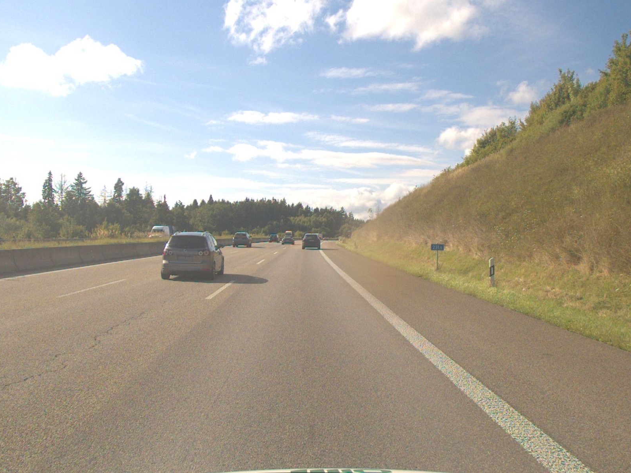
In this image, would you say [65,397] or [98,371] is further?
[98,371]

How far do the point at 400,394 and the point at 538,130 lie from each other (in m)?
54.0

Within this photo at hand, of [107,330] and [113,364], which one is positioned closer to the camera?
[113,364]

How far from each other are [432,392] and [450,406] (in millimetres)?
492

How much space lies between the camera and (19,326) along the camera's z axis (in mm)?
10336

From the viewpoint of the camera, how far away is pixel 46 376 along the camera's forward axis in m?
6.94

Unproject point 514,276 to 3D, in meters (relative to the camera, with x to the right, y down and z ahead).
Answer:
(7.17, 1.39, 23.09)

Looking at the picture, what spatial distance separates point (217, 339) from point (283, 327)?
5.13 ft

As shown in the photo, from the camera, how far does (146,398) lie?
5.95m

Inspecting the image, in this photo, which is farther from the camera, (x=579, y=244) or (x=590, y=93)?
(x=590, y=93)

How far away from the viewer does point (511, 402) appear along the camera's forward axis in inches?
234

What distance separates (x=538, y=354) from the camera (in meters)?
8.37

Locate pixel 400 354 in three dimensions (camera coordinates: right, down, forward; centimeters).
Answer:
(110, 145, 826)

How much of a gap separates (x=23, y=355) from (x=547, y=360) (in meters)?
6.57

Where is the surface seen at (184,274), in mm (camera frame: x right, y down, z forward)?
(-3947, 1109, 19161)

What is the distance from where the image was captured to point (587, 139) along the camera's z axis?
36.6 m

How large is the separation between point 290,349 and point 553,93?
200ft

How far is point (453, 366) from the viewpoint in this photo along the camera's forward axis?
7.57 meters

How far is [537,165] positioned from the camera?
41.5 metres

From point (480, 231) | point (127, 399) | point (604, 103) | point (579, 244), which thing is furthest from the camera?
point (604, 103)

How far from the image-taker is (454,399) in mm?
5988

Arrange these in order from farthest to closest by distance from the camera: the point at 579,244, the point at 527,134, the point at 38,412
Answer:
1. the point at 527,134
2. the point at 579,244
3. the point at 38,412

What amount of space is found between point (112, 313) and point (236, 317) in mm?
2527
